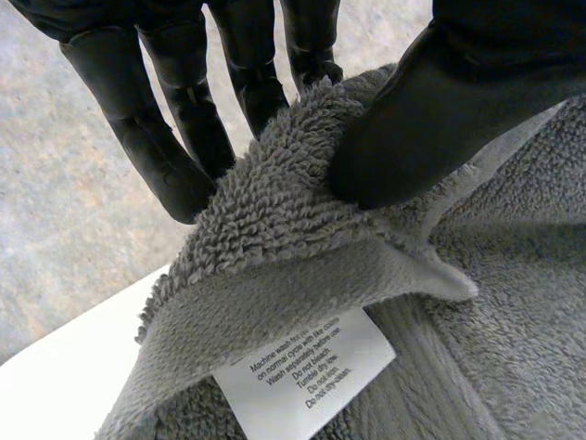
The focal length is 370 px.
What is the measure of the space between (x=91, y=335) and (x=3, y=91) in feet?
1.104

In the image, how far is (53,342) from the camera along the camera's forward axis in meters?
0.501

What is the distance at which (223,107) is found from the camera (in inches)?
22.64

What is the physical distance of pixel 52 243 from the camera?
52.6 centimetres

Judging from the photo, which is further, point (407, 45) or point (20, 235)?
point (407, 45)

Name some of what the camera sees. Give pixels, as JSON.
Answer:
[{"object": "white care label", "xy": [304, 372]}]

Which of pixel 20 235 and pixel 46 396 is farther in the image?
pixel 20 235

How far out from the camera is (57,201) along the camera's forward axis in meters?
0.518

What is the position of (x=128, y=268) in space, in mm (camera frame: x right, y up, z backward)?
(-258, -77, -570)

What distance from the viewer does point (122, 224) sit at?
0.555 metres

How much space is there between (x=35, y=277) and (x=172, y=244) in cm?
19.6

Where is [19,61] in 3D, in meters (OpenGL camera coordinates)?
(-0.355, 0.205, -0.473)

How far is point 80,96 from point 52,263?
244 millimetres

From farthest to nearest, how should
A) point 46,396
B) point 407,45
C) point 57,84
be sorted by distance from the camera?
1. point 407,45
2. point 57,84
3. point 46,396

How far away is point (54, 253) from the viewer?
530mm

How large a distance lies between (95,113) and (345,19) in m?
0.426

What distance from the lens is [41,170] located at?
0.504m

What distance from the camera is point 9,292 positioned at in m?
0.520
